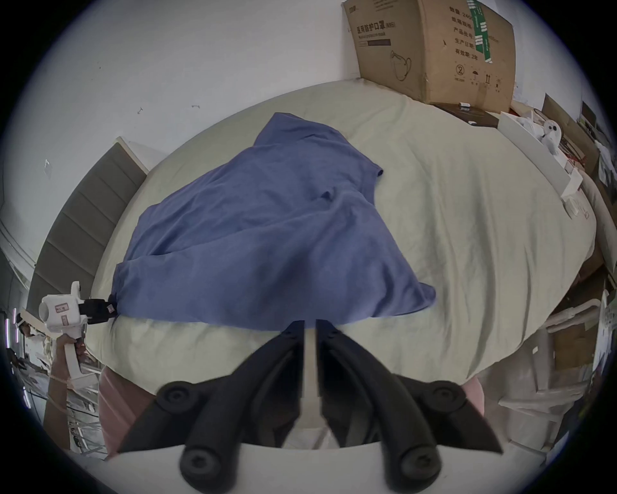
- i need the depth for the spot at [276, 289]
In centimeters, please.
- approx. 17.6 centimeters
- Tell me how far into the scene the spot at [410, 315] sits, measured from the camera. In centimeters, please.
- approx. 14.3 centimeters
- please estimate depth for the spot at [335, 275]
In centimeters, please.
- approx. 16.8 centimeters
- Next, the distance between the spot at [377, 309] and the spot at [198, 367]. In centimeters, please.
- approx. 22.0 centimeters
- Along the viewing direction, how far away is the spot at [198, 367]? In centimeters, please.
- approx. 16.8 centimeters
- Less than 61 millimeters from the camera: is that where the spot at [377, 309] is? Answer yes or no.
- no
